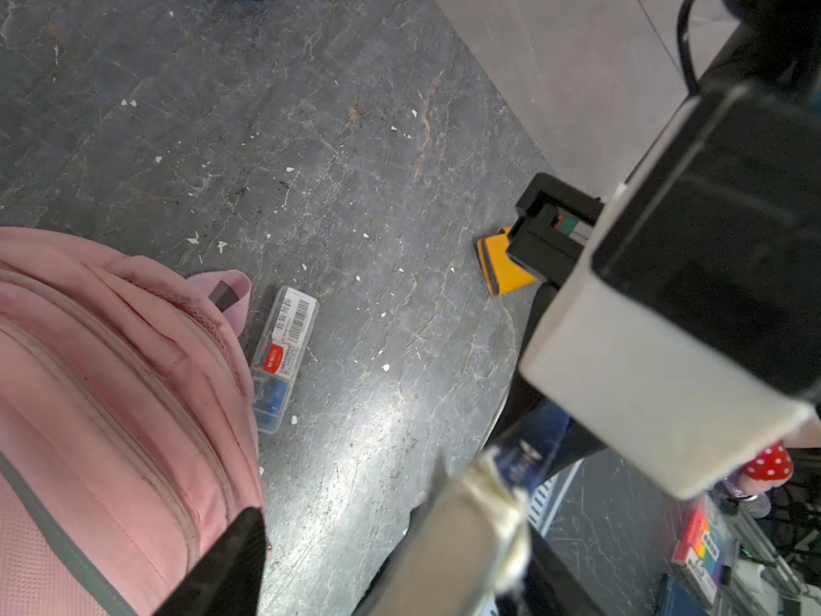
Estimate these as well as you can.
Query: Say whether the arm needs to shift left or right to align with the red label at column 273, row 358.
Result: Left.
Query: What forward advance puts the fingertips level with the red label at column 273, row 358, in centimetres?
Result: 22.8 cm.
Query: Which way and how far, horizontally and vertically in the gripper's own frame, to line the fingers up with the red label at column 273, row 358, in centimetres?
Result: Left: 9.2 cm, down: 9.5 cm.
